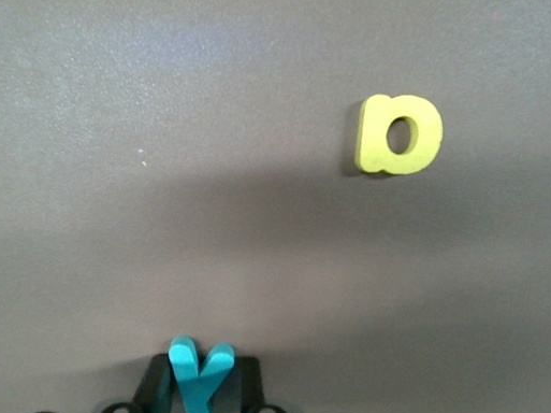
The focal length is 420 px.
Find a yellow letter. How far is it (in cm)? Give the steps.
Position in the image: (381, 109)
Edge pixels: (358, 133), (441, 136)
Apparent size = √((441 - 358)² + (136 - 133)²) = 83 px
Real size ≈ 2.6 cm
Depth = focal length × real size / apparent size = 420 × 2.6 / 83 = 13.2 cm
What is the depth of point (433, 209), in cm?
14.2
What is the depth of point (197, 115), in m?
0.139
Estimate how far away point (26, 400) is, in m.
0.163
